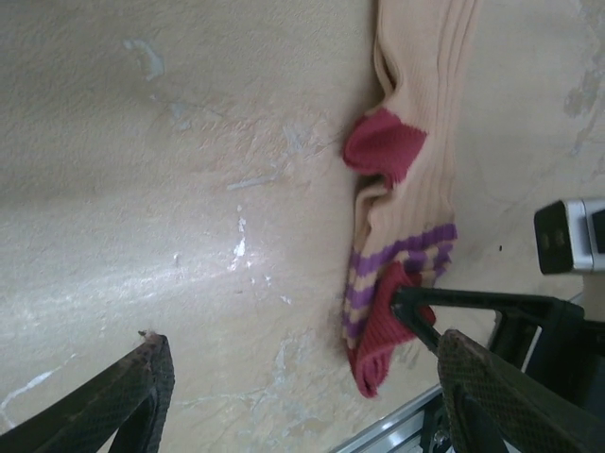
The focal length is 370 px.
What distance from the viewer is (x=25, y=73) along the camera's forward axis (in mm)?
115

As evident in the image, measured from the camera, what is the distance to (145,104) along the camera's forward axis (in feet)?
0.448

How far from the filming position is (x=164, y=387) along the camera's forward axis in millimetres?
90

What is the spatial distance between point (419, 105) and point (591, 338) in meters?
0.148

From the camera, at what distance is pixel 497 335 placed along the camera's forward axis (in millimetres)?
197

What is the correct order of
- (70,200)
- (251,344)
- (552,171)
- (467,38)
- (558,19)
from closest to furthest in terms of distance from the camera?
(70,200) < (251,344) < (467,38) < (558,19) < (552,171)

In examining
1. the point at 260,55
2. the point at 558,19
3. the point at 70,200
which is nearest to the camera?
the point at 70,200

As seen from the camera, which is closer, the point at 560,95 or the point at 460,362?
the point at 460,362

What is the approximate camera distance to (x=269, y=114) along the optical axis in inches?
6.50

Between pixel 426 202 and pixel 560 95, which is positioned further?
pixel 560 95

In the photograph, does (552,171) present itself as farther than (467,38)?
Yes

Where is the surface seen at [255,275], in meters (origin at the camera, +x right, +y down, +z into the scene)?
(-0.022, 0.026, 0.187)

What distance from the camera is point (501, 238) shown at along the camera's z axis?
317mm

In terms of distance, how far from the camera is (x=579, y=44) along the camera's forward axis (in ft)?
0.967

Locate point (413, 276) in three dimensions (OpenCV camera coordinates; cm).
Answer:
(7.3, 3.4, 23.5)

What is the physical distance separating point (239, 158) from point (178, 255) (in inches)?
1.99

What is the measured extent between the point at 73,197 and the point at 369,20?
0.155 metres

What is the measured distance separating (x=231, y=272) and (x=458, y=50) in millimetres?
187

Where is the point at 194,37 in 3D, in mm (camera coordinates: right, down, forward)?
(-40, -71, 139)

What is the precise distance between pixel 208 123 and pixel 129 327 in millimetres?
94

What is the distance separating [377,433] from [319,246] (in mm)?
194

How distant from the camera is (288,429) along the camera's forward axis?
0.236m

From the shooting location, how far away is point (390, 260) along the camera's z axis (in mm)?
224
